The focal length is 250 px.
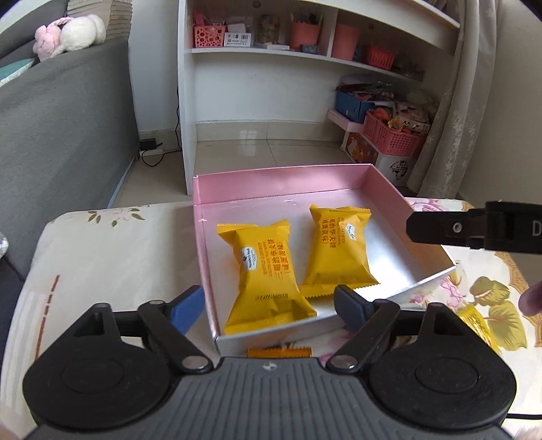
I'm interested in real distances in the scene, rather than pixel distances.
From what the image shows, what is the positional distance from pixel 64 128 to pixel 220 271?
0.48 m

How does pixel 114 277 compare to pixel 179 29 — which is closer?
pixel 114 277

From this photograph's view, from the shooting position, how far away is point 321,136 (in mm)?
1179

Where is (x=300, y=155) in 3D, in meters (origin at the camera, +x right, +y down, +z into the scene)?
(0.140, -0.330, 1.076)

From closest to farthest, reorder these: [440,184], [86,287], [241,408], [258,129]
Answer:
[241,408] → [86,287] → [440,184] → [258,129]

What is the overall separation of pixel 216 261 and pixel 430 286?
0.23 meters

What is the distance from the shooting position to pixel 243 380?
0.05 m

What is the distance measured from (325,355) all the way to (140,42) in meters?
1.07

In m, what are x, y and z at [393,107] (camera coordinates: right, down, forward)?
(0.475, -0.470, 0.795)

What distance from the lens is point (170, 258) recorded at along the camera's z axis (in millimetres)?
251

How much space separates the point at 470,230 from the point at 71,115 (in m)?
0.67

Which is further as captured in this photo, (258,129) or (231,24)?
(258,129)

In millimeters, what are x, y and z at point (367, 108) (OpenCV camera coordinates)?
(397, -490, 871)

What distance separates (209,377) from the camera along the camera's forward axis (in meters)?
0.05

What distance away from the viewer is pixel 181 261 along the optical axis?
0.819 feet

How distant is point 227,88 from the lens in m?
0.94

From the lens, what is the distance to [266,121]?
1082mm

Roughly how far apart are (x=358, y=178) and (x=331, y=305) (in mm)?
208

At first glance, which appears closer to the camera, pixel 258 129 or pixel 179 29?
pixel 179 29

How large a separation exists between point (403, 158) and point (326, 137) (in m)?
0.44

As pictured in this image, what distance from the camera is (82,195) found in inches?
19.16

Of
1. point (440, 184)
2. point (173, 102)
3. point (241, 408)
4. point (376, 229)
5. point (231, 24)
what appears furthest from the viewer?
point (173, 102)

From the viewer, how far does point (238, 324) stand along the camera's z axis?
0.590 ft
